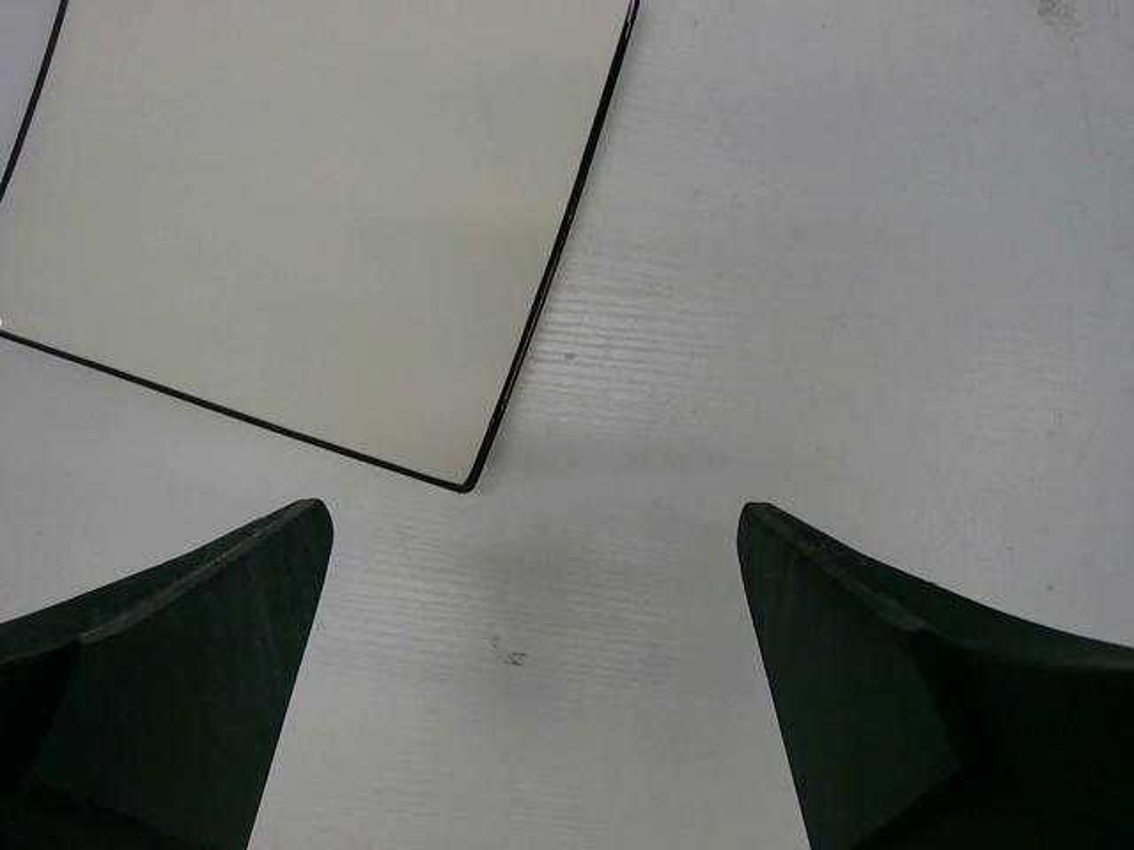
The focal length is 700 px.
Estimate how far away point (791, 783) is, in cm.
29.8
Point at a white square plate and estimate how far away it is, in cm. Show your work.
Location: (321, 213)
Edges: (39, 79), (561, 250)
Span in the image = sqrt((561 - 39)^2 + (250 - 79)^2) = 549 px
True span: about 22.6 cm
Depth = focal length * true span / span in the image = 700 * 22.6 / 549 = 28.8 cm
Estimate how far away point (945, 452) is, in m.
0.293
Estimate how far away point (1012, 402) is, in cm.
29.3
